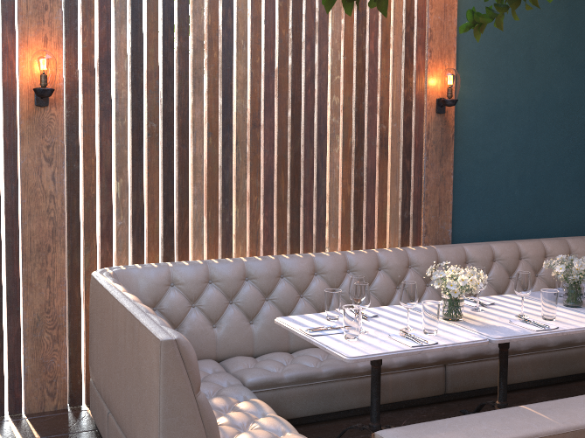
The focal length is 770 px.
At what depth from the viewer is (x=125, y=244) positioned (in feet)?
15.3

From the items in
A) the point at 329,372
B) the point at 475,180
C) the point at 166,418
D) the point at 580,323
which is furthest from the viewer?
the point at 475,180

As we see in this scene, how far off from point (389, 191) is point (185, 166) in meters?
1.50

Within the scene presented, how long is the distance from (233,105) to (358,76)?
0.93 m

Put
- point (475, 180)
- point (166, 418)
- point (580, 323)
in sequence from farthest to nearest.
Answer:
point (475, 180) > point (580, 323) > point (166, 418)

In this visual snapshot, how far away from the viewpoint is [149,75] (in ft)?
15.2

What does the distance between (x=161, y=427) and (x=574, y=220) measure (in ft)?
14.1

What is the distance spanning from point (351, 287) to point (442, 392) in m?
1.23

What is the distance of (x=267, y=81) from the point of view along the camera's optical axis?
4946 millimetres

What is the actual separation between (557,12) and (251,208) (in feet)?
9.56

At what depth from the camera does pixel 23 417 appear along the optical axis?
14.7 feet

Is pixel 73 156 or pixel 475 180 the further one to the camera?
pixel 475 180

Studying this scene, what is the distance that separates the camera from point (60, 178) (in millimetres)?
4463

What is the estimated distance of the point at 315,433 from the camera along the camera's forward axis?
433cm

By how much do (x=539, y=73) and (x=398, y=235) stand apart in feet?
5.68

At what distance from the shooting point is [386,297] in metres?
5.17

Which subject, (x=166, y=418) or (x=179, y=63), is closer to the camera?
(x=166, y=418)

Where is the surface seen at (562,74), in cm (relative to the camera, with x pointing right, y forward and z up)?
(210, 603, 112)

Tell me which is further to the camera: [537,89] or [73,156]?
[537,89]

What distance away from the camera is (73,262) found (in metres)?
4.55

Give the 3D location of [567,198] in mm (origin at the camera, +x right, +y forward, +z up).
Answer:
(2172, 6182, 168)

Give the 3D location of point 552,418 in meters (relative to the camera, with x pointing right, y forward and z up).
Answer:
(1.16, 3.52, -0.89)

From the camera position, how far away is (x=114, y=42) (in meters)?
4.53
